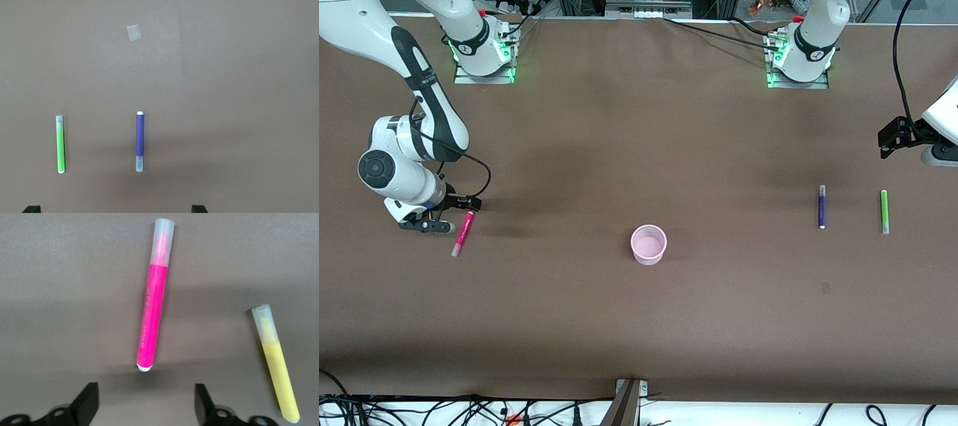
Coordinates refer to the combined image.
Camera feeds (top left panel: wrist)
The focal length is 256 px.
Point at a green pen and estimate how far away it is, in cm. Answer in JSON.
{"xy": [60, 143], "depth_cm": 56.3}
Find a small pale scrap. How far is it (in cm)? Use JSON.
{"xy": [134, 33], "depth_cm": 52.2}
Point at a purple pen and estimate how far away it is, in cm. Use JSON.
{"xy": [139, 141], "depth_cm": 55.0}
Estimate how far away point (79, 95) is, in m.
0.554
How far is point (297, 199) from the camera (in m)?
0.542
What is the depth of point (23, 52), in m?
0.552
